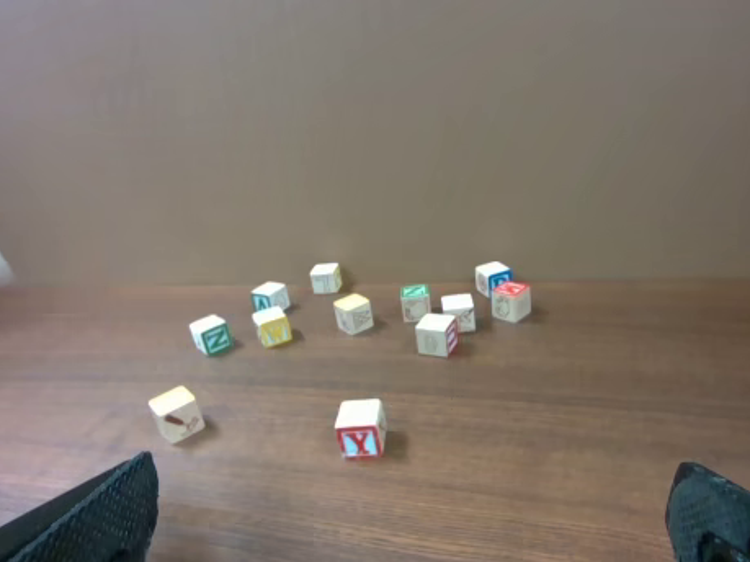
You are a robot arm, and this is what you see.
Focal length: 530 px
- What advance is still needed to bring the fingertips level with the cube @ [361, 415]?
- 24 centimetres more.
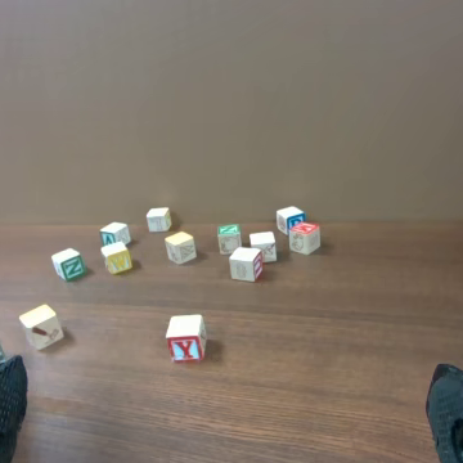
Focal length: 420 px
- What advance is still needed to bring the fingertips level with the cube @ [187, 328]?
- 24 centimetres more.
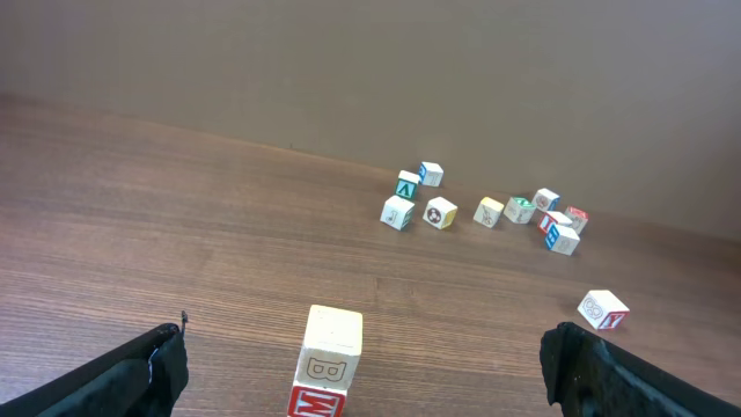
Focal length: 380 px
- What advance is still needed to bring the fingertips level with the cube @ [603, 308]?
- 24 centimetres more.
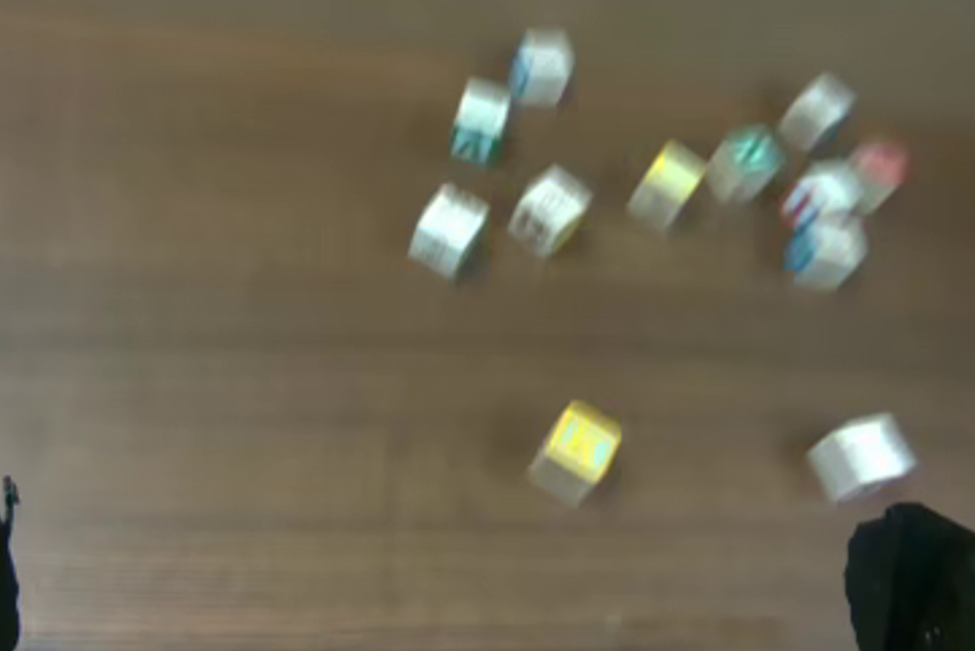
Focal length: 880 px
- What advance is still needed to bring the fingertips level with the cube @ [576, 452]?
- 26 centimetres more.
